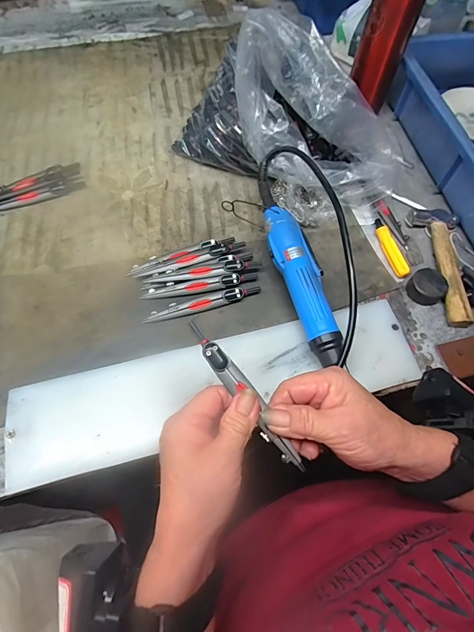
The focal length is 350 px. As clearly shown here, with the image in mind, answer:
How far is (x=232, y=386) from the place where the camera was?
0.836 feet

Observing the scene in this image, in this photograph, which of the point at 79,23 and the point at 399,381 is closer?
the point at 399,381

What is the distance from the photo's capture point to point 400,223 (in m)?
0.445

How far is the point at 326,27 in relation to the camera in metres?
0.573

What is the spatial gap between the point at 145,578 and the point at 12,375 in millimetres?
241

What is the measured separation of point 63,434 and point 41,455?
23mm

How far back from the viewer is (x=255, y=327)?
0.378 metres

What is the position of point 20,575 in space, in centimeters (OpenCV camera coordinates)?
(-15.1, 18.0, 24.1)

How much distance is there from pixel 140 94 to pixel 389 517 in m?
0.624

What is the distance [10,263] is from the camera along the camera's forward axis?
403 mm

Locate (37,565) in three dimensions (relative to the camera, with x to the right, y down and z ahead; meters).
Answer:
(-0.153, 0.191, 0.266)

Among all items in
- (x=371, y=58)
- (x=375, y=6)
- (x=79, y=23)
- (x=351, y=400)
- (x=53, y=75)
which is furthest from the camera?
(x=79, y=23)

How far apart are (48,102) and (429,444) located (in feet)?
2.118

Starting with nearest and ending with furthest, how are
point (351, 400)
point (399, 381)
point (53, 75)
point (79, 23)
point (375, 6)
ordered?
point (351, 400), point (399, 381), point (375, 6), point (53, 75), point (79, 23)

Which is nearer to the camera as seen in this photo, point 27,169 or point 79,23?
point 27,169

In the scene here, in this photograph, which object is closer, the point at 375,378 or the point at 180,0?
the point at 375,378

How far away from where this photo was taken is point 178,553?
20.3 cm

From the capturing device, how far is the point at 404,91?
19.56 inches

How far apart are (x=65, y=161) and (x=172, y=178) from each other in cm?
14.7

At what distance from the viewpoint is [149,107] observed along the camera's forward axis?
1.723 ft

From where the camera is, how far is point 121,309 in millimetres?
383

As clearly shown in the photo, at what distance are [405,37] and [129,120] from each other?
1.267 feet

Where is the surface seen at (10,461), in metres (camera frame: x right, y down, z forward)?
(-0.202, 0.130, 0.309)
